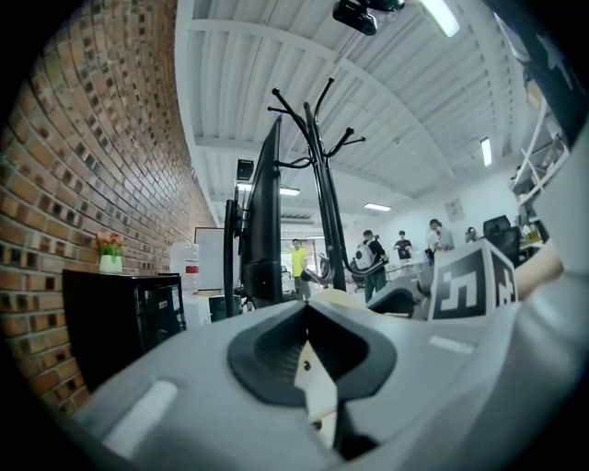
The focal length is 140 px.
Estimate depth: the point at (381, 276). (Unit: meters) 2.151 m
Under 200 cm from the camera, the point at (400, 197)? no
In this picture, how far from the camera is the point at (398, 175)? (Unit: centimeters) 256.6 cm
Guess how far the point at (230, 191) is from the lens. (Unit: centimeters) 273.9 cm
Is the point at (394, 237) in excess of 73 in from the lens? yes
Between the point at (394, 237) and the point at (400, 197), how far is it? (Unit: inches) 49.6 in
